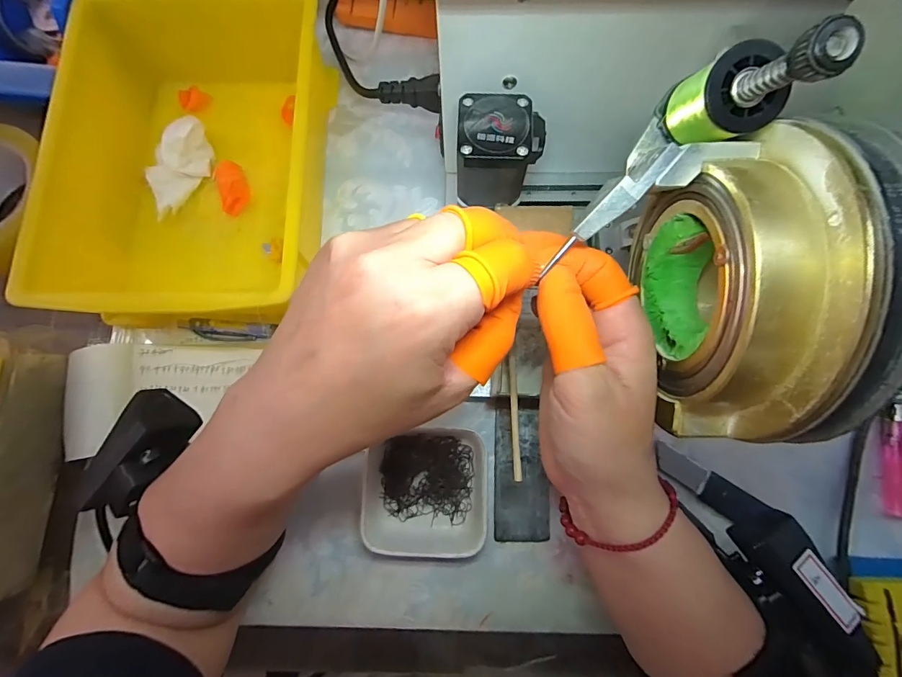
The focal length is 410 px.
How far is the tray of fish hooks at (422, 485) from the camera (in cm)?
27.6
